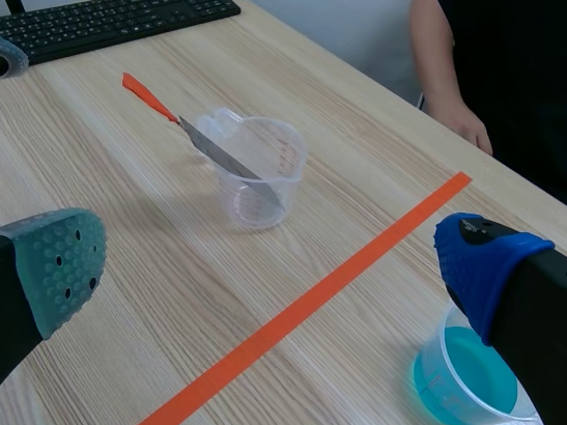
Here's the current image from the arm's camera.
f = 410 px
Depth reading at pixel (100,350) (centimeters)?
Answer:
34.3 cm.
Which of the two, pixel (135,313) or pixel (100,136), is further from the camera?
Answer:
Pixel (100,136).
which one is more distant pixel (177,47) or pixel (268,158)
Answer:
Pixel (177,47).
Guess how far pixel (383,219) is from the lens. In centimeters, please.
Answer:
45.6 cm.
